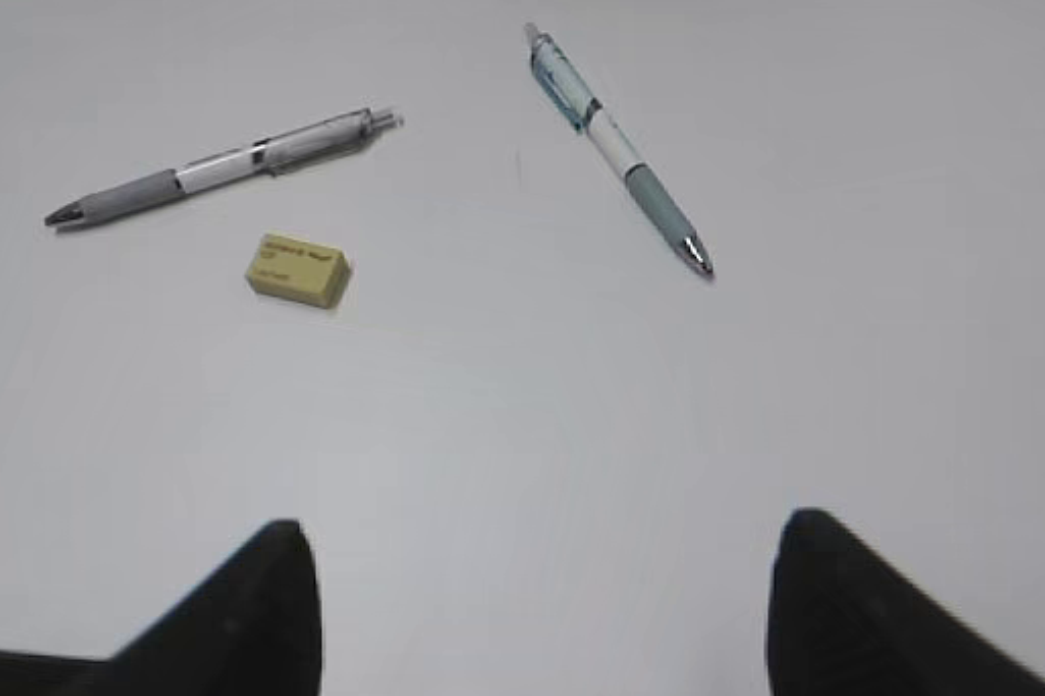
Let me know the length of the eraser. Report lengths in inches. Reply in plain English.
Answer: About 1.4 inches.
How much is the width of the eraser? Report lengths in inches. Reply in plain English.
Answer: Close to 0.9 inches.
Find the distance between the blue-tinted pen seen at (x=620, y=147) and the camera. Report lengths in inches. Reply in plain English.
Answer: About 16.1 inches.
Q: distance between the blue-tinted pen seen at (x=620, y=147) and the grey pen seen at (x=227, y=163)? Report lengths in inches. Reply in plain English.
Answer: approx 6.3 inches
